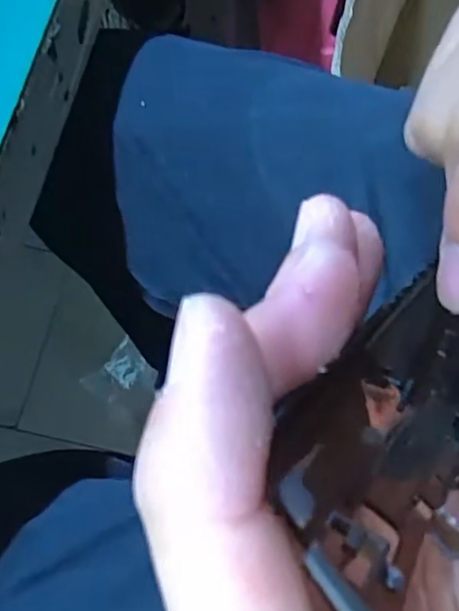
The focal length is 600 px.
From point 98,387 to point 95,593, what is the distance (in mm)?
698

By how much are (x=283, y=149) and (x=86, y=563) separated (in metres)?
0.232

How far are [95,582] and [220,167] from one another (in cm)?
21.6

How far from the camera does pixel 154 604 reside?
0.889 ft

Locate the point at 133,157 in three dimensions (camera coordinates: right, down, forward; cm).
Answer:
(-5.3, -8.2, 33.0)

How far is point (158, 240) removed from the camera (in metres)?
0.350

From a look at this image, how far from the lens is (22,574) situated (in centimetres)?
27.3

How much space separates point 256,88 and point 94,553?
257 millimetres

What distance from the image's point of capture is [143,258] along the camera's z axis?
36.1cm

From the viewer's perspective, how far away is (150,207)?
33.8cm

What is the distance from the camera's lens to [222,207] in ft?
1.117

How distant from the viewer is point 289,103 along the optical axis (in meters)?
0.332

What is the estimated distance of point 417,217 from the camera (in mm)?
334

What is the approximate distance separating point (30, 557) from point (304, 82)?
28.8cm

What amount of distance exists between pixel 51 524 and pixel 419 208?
0.256 metres

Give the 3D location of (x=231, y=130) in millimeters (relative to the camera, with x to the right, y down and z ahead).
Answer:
(1, -96, 327)

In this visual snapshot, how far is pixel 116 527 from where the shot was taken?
0.993 feet

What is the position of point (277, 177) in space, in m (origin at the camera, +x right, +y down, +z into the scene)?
(0.027, -0.072, 0.335)
